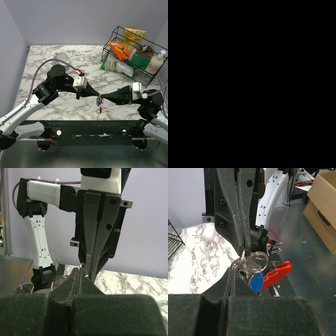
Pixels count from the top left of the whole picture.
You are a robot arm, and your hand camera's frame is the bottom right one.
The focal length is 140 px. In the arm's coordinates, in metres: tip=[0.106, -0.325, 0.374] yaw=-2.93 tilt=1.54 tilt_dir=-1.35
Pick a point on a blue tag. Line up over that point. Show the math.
Blue tag: at (257, 281)
Spot straight below the gripper: (250, 329)
Gap right in the image ≈ 0.026 m
Gap up in the image ≈ -0.004 m
Image right, in the arm's axes = (cos(yaw), sin(yaw)) = (cos(-2.93), sin(-2.93)) = (-0.978, -0.210)
Image up, in the arm's axes = (-sin(yaw), cos(yaw)) = (0.210, -0.978)
Move = gap right × image right + gap up × image up = 0.026 × (-0.978, -0.210) + (-0.004) × (0.210, -0.978) = (-0.026, -0.002) m
Target = tip + move = (0.106, -0.325) + (-0.026, -0.002) = (0.080, -0.327) m
Length of the move = √((-0.026)² + (-0.002)²) = 0.026 m
Lined up to begin with (within 0.02 m)? 0.026 ≥ 0.02, so no
